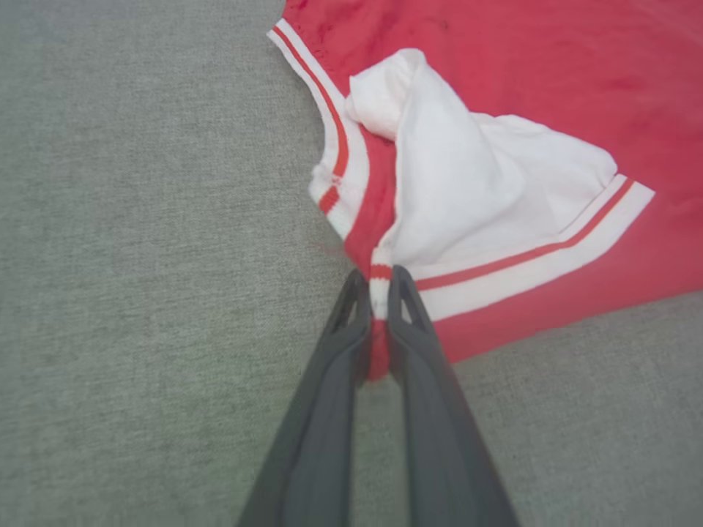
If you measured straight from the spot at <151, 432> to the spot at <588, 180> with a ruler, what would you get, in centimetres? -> 20.2
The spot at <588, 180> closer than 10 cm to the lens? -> no
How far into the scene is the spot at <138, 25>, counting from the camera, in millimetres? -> 207
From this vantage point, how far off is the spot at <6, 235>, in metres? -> 0.152
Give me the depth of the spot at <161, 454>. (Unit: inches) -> 5.0
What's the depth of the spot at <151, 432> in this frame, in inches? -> 5.1
